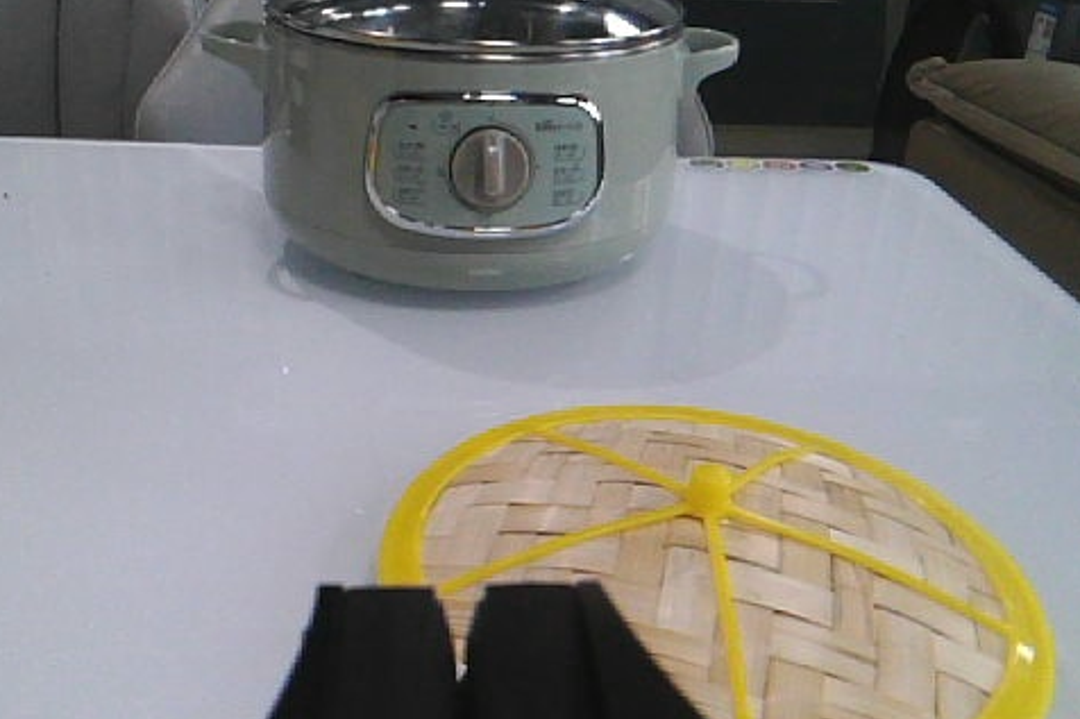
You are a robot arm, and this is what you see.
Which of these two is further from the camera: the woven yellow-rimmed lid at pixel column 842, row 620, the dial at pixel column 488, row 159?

dial

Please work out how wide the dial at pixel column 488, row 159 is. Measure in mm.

41

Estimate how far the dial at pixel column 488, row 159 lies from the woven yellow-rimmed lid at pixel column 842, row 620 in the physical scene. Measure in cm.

29.1

